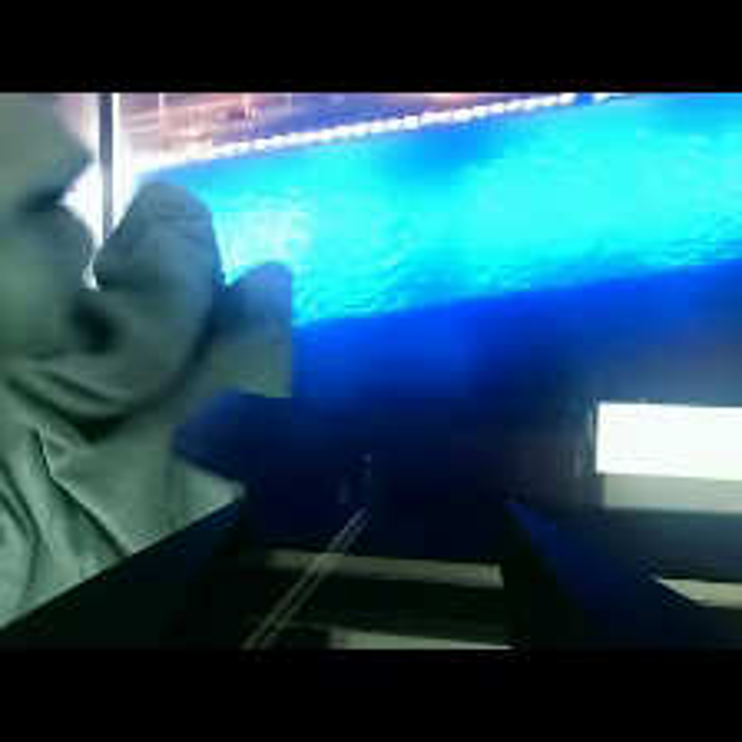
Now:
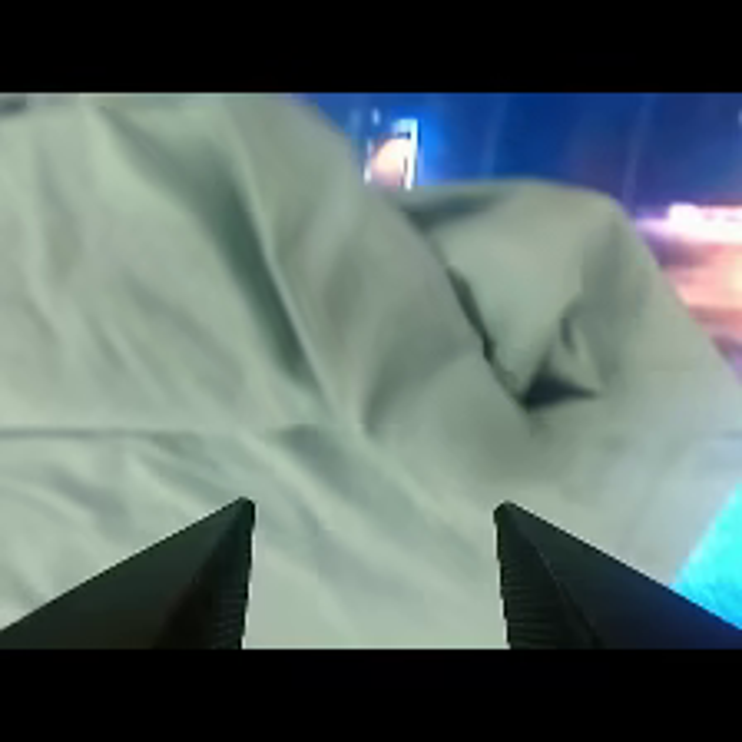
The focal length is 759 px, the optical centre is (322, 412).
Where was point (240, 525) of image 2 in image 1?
on the gripper
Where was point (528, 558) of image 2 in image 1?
on the gripper
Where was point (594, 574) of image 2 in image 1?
on the gripper
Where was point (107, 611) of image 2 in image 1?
on the gripper
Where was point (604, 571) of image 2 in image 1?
on the gripper
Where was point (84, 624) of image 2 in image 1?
on the gripper
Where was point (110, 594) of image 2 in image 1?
on the gripper
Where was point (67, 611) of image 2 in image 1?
on the gripper
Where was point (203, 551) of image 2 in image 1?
on the gripper
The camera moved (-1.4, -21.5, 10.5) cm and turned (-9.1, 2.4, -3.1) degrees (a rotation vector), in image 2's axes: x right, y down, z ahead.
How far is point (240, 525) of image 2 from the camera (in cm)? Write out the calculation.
In image 1: it moves with the camera, so can't triangulate
Depth ≈ 15.4 cm
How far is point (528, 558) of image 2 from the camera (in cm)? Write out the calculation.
In image 1: it moves with the camera, so can't triangulate
Depth ≈ 14.6 cm
